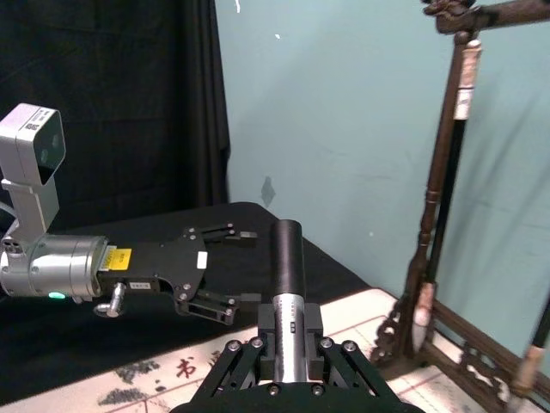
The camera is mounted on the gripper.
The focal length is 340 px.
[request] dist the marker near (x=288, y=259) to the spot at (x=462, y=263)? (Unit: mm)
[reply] 297 millimetres.
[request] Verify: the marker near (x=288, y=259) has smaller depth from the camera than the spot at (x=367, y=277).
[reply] Yes.
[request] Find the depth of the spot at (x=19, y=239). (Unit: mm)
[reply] 270 millimetres.
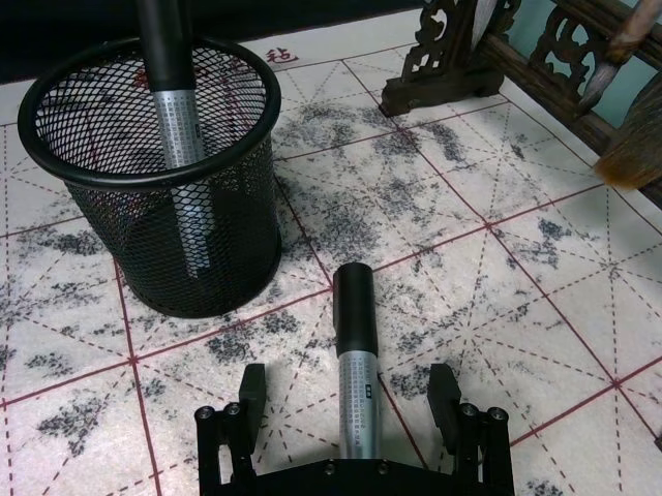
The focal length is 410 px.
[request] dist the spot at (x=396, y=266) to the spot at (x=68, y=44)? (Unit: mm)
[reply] 322 millimetres.
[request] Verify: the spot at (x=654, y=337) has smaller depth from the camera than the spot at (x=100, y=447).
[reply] No.
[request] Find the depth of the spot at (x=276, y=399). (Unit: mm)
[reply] 178 millimetres.
